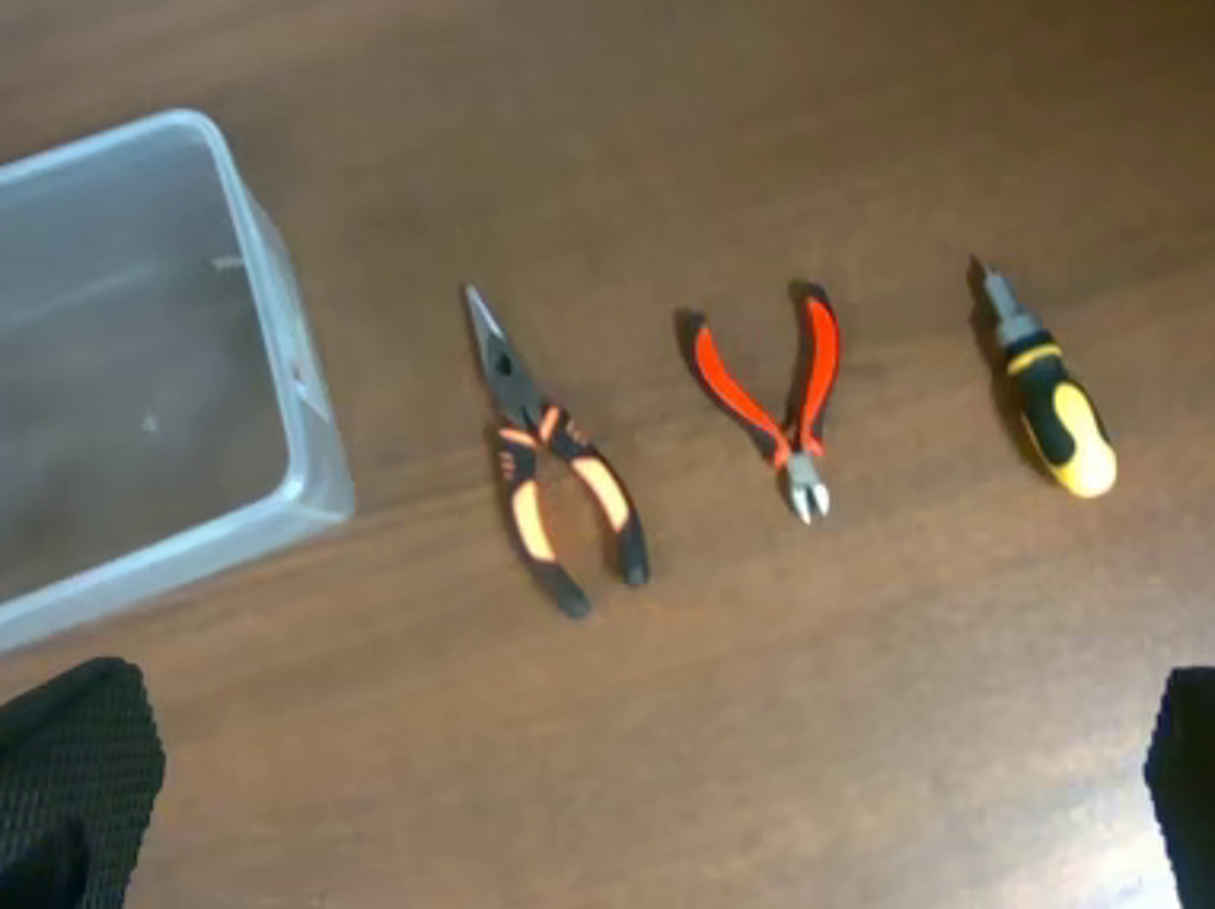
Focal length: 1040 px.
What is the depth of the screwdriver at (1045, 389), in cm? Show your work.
Real size ≈ 12.3 cm
Edge pixels: (982, 263), (1099, 497)
Size in the image = sqrt((1099 - 982)^2 + (497 - 263)^2) = 262 px
Distance from the camera = focal length * real size / size in the image = 1040 * 12.3 / 262 = 48.8 cm
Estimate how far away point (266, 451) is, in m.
0.501
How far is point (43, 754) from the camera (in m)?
0.078
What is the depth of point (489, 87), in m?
0.561
